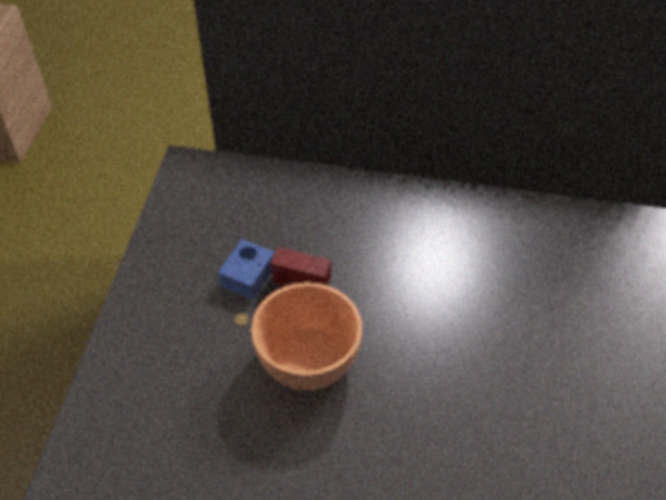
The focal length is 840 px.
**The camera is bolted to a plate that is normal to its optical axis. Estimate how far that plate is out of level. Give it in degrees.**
39 deg

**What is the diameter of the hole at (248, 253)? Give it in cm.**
3 centimetres

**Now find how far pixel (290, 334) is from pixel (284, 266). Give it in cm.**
10 centimetres

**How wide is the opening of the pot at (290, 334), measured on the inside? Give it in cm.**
14 centimetres

